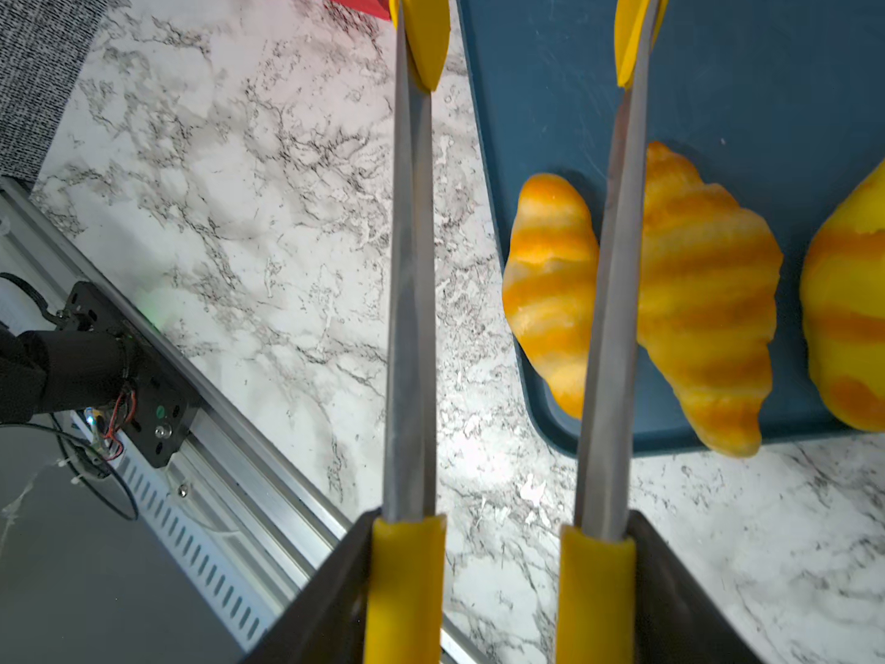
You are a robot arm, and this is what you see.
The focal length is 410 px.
Q: Is it an upward or downward move in the gripper's image to point at the striped croissant at (710, 262)?
A: Up
Q: Is it an upward or downward move in the gripper's image to point at the dark blue tray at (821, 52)?
A: Up
Q: Distance the end effector must still advance to draw level with the striped croissant at (710, 262)? A rough figure will do. Spell it out.
A: Eleven centimetres
